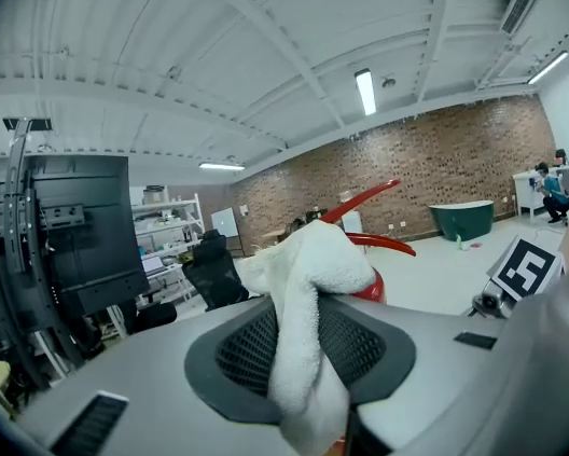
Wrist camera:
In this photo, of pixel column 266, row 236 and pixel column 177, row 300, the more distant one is pixel column 266, row 236.
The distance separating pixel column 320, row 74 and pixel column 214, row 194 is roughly 4.21 m.
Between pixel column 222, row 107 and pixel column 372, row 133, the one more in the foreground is pixel column 222, row 107.
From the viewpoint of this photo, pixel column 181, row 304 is 2.60 m away.
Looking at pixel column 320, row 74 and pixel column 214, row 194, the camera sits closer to pixel column 320, row 74.
